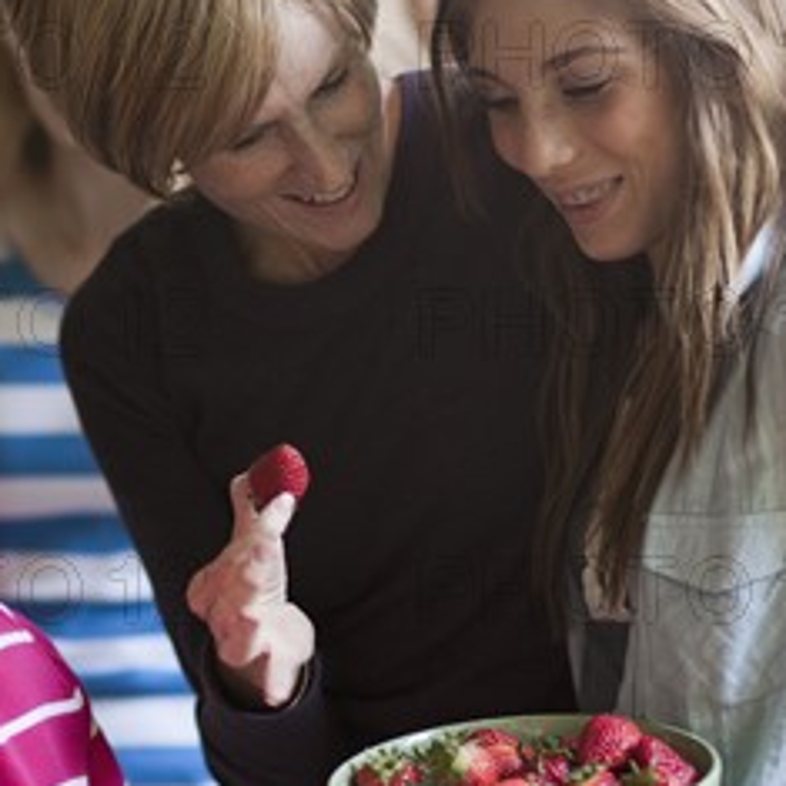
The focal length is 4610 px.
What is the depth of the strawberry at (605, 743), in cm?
235.6
